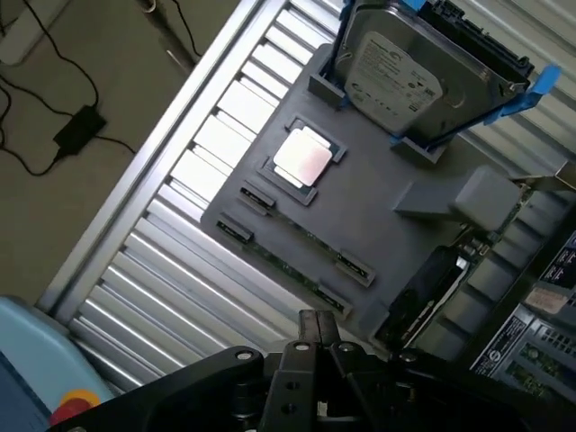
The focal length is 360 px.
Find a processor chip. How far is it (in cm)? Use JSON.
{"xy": [302, 157], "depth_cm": 31.3}
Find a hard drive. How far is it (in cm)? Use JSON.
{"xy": [420, 71], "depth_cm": 21.0}
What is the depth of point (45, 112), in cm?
117.1
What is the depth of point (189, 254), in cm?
34.1
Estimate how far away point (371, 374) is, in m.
0.09
